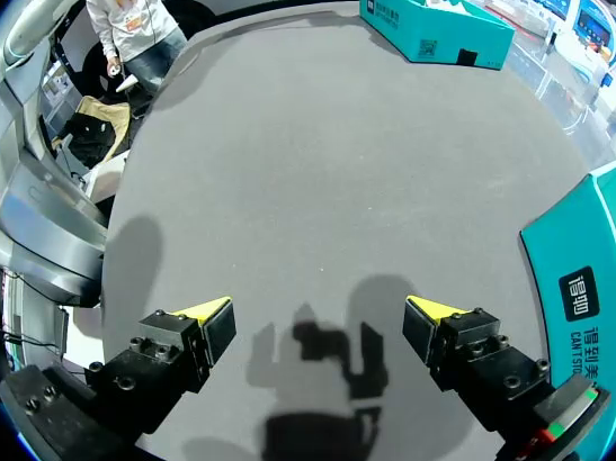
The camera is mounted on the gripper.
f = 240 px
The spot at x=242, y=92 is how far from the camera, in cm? about 38.8 centimeters
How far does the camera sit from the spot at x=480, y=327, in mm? about 60 millimeters
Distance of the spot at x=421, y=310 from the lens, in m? about 0.089 meters
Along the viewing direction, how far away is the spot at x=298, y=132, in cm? about 32.4 centimeters
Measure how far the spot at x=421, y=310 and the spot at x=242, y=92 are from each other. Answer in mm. about 455 millimeters
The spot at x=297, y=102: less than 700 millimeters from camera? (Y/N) Y
